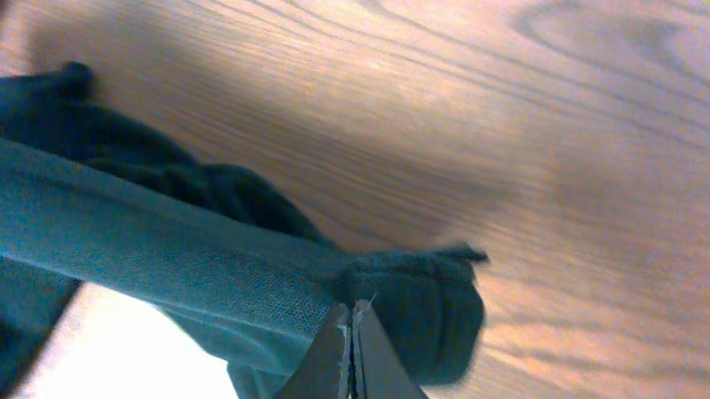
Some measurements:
real distance point <374, 181> to point <100, 96>	285 mm
farther from viewpoint point <100, 96> vs point <374, 181>	point <100, 96>
point <675, 144> behind point <336, 359> (depth)	196 mm
point <490, 208> z-depth	272 mm
